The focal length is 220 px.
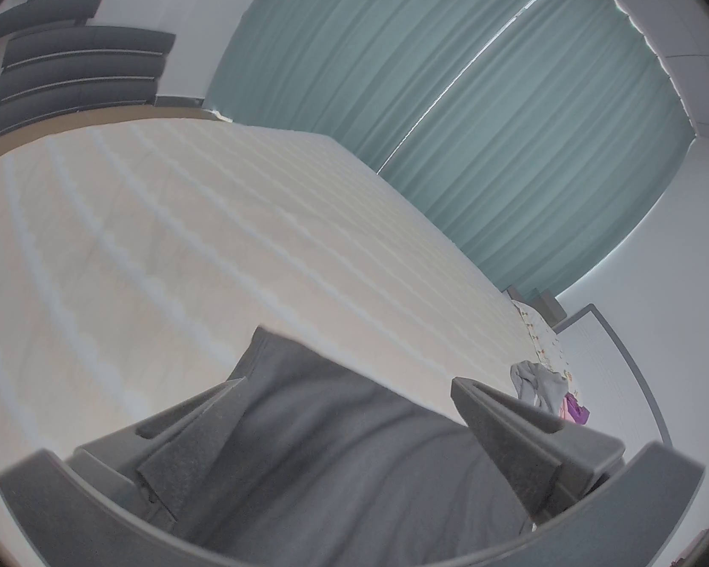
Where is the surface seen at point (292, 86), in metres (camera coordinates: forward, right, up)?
(1.160, -0.425, 1.356)

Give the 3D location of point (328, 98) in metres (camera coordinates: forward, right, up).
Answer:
(1.167, -0.166, 1.211)

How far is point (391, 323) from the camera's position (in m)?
0.340

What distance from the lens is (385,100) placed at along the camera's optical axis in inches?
43.30

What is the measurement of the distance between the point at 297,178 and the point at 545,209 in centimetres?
159.5

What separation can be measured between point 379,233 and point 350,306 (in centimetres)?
29.5

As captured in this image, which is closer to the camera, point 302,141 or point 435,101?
point 302,141

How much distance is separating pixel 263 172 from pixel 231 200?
0.487ft

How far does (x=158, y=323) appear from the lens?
143mm

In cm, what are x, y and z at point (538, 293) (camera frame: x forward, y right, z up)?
(148.5, 150.6, -9.0)

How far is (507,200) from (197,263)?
5.350ft

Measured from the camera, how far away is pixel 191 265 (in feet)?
0.634

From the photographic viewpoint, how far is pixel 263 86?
118.9cm

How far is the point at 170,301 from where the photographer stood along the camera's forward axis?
0.524 feet

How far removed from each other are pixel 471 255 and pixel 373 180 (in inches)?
38.59

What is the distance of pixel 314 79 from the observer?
110.9 centimetres

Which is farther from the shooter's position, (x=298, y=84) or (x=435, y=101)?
(x=298, y=84)

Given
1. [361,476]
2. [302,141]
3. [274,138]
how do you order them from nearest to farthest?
[361,476]
[274,138]
[302,141]

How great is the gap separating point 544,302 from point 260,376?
1.989 metres

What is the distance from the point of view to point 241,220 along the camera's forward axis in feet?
0.908

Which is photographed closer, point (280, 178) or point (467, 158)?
point (280, 178)

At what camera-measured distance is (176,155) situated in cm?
26.5

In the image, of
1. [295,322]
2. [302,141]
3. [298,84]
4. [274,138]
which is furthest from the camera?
[298,84]
